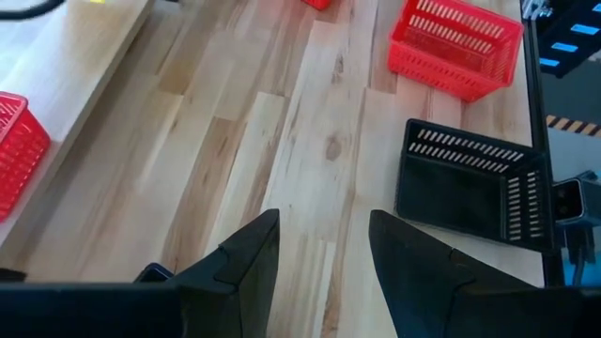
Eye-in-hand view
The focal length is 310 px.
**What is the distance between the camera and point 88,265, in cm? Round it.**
I'd estimate 30 centimeters.

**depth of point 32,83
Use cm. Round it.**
I'd estimate 32 centimeters.

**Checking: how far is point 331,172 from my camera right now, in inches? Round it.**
14 inches, roughly.

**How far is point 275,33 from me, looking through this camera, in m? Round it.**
The camera is 0.43 meters from point 275,33.

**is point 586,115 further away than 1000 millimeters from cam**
yes

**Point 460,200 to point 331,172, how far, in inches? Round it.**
About 6 inches apart.

